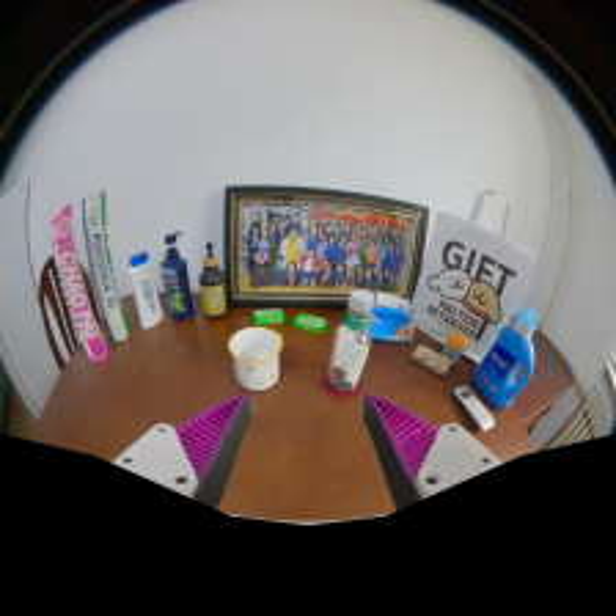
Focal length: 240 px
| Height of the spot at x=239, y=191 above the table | 329 mm |
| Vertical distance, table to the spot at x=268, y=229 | 221 mm |
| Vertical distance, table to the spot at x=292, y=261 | 137 mm |
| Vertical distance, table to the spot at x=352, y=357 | 108 mm |
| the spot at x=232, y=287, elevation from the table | 62 mm |
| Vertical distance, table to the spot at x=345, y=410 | 0 mm |
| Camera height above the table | 374 mm |
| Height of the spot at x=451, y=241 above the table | 281 mm |
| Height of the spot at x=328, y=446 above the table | 0 mm |
